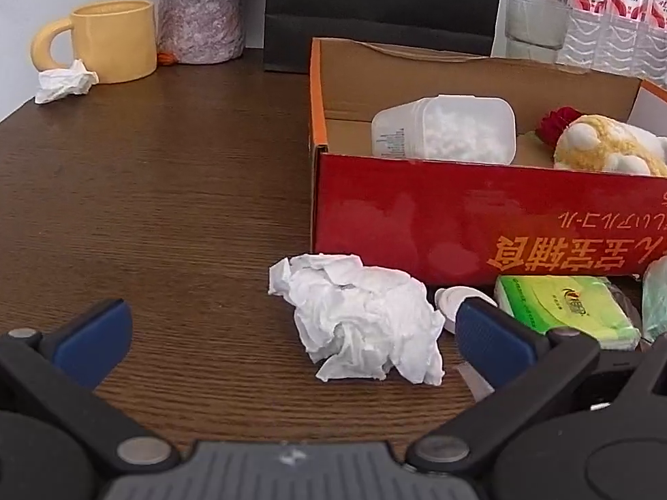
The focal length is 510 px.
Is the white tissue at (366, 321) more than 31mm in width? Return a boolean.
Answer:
True
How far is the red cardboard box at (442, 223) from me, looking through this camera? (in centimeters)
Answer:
22.2cm, roughly.
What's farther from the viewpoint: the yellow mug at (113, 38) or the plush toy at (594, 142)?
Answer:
The yellow mug is deeper.
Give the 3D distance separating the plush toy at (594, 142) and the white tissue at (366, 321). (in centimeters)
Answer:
That's roughly 22.1cm.
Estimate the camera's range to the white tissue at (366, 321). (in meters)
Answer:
0.195m from the camera.
